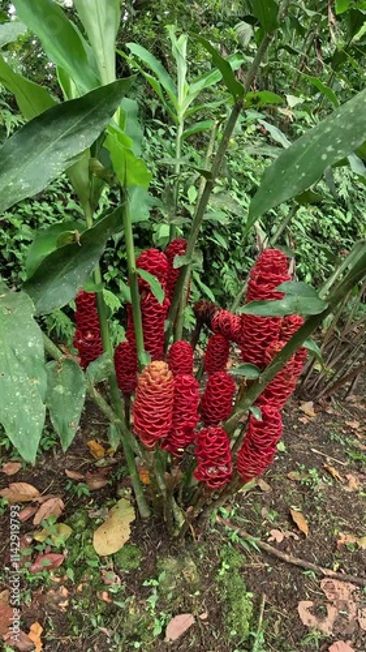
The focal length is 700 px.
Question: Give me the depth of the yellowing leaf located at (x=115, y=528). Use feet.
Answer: Roughly 5.6 ft

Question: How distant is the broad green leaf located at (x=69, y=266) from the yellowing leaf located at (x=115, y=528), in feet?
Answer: Roughly 2.6 ft

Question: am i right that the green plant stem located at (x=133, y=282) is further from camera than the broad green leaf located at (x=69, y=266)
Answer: Yes

